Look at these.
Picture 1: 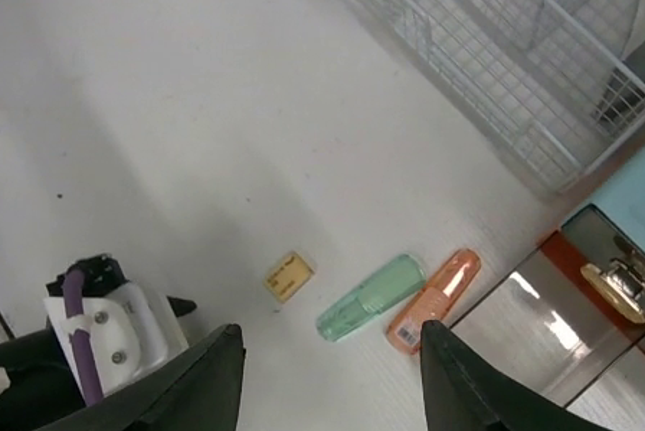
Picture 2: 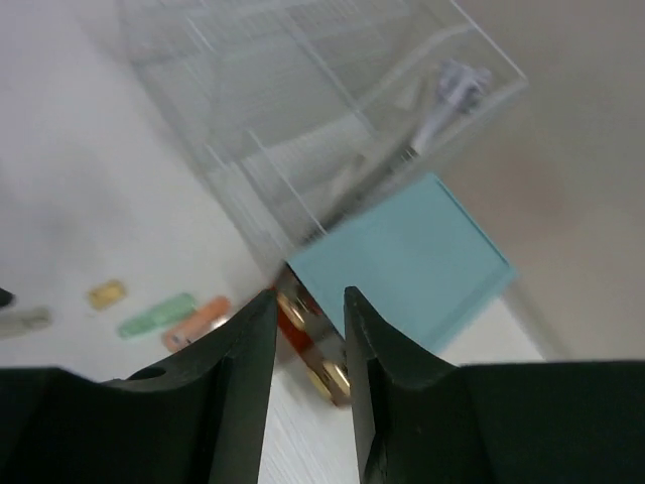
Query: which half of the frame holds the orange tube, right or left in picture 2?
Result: left
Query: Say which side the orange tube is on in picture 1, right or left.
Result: right
